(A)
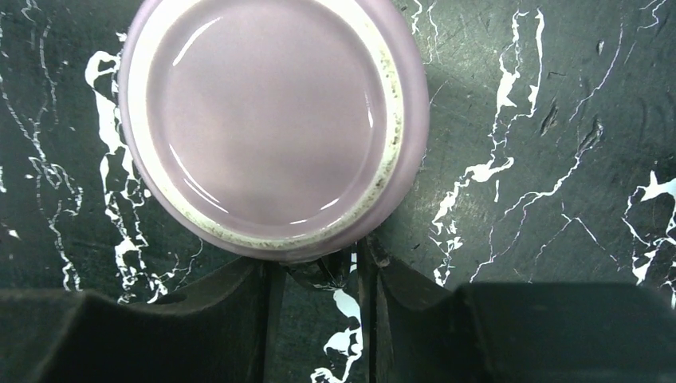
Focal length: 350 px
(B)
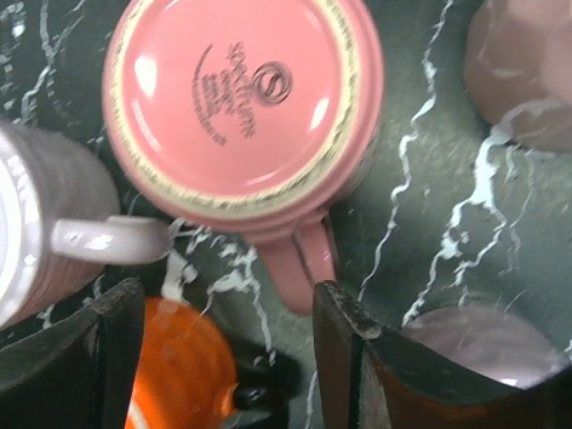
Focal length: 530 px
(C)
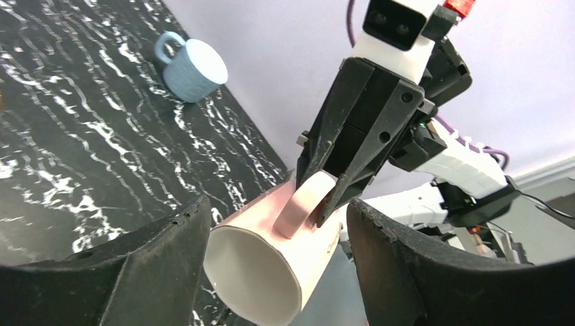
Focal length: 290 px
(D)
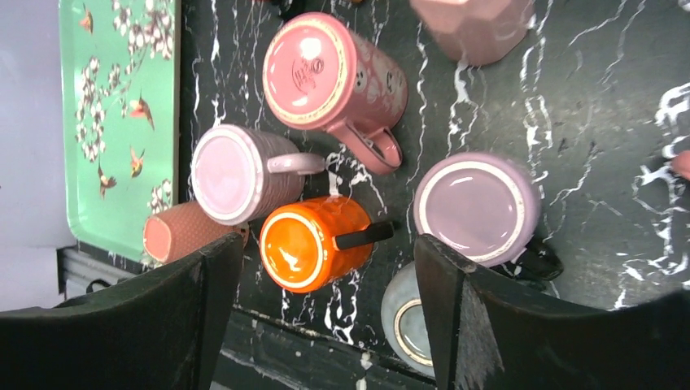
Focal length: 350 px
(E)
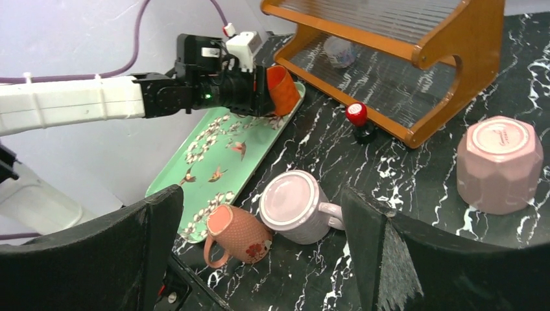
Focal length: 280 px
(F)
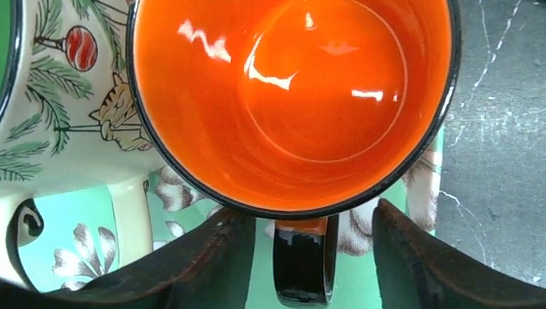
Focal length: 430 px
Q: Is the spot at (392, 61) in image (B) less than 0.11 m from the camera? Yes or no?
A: no
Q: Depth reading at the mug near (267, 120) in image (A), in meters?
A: 0.088 m
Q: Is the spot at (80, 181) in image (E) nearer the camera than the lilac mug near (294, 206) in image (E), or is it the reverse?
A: the lilac mug near (294, 206) in image (E)
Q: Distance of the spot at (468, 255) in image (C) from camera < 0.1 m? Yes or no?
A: yes
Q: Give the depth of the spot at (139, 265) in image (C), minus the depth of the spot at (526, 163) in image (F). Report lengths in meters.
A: -0.098 m
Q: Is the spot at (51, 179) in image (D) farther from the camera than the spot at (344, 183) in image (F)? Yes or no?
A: yes
